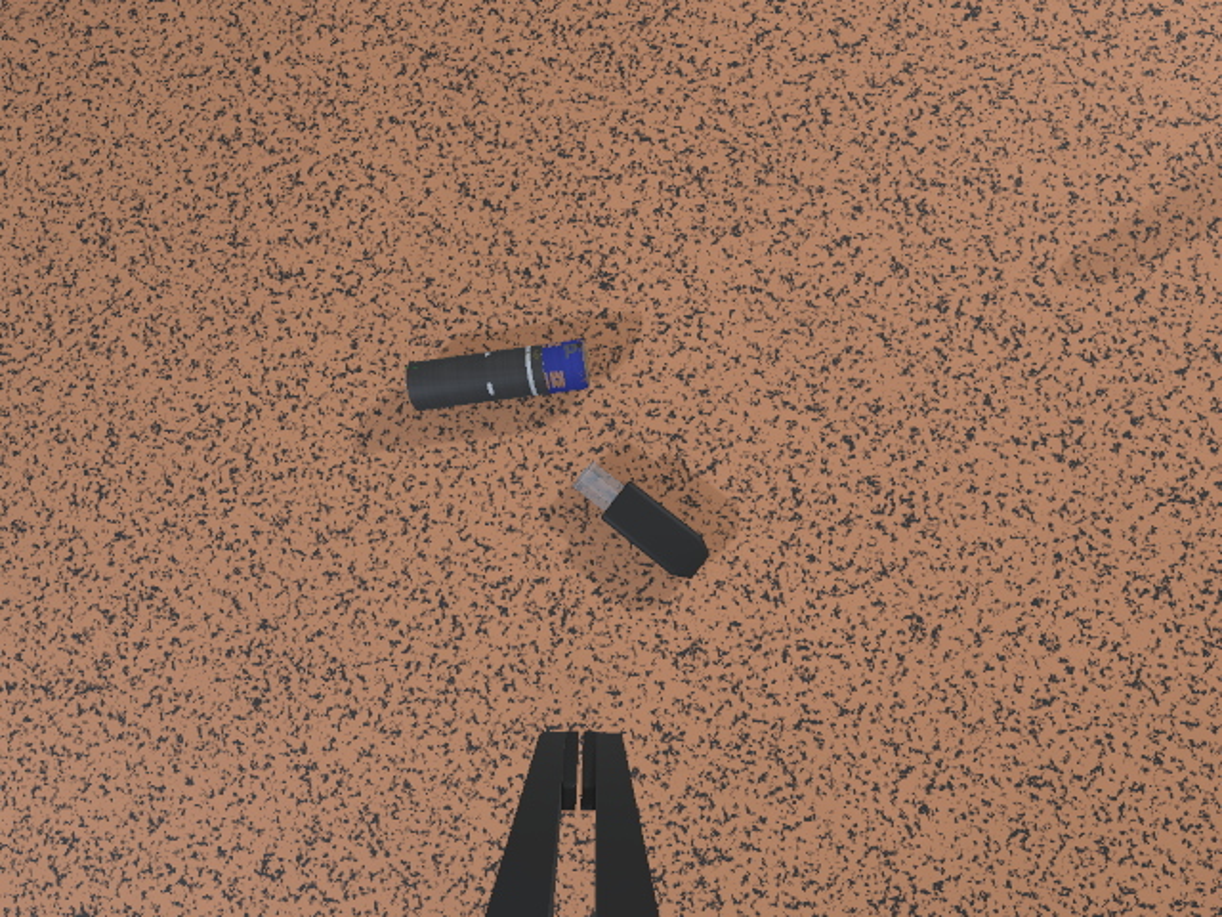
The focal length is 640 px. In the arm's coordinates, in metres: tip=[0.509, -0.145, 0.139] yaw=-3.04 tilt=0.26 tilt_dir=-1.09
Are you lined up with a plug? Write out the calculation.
Plug: pixel (644, 522)
Going straight down, the gripper lands at: (618, 637)
Offset right in the picture ~ 0.008 m
Offset up in the picture ~ 0.041 m
Picture right, in the arm's axes = (cos(yaw), sin(yaw)) = (cos(-3.04), sin(-3.04)) = (-0.995, -0.101)
Picture up, in the arm's axes = (-sin(yaw), cos(yaw)) = (0.101, -0.995)
Move = offset right * picture right + offset up * picture up = 0.008 * (-0.995, -0.101) + 0.041 * (0.101, -0.995) = (-0.004, -0.042) m
Goal = tip + move = (0.509, -0.145) + (-0.004, -0.042) = (0.505, -0.187) m
Length of the move = sqrt((-0.004)**2 + (-0.042)**2) = 0.042 m
Lined up (within 0.02 m)? 0.042 >= 0.02, so no
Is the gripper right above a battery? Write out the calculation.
Battery: pixel (497, 375)
Going straight down, the gripper lands at: (618, 637)
Offset right in the picture ~ -0.045 m
Offset up in the picture ~ 0.092 m
Picture right, in the arm's axes = (cos(yaw), sin(yaw)) = (cos(-3.04), sin(-3.04)) = (-0.995, -0.101)
Picture up, in the arm's axes = (-sin(yaw), cos(yaw)) = (0.101, -0.995)
Move = offset right * picture right + offset up * picture up = -0.045 * (-0.995, -0.101) + 0.092 * (0.101, -0.995) = (0.054, -0.087) m
Goal = tip + move = (0.509, -0.145) + (0.054, -0.087) = (0.563, -0.232) m
Length of the move = sqrt(0.054**2 + (-0.087)**2) = 0.102 m
Lined up (within 0.02 m)? 0.102 >= 0.02, so no
